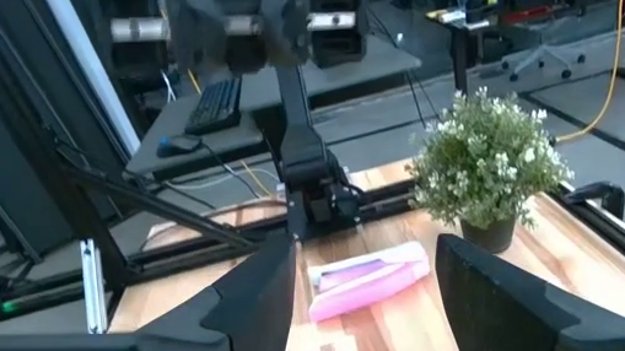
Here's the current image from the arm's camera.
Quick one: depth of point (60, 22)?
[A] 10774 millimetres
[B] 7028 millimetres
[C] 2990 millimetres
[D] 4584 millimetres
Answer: [C] 2990 millimetres
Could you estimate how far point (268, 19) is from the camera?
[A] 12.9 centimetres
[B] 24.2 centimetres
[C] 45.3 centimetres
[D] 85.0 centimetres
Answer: [B] 24.2 centimetres
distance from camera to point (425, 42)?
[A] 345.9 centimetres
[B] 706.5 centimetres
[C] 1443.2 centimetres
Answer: [A] 345.9 centimetres
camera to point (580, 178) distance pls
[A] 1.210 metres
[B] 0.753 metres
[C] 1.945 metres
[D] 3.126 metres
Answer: [C] 1.945 metres
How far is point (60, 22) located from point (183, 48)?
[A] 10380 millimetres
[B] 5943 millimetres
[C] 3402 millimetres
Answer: [C] 3402 millimetres
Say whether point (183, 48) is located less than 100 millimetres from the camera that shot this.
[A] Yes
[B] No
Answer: [B] No
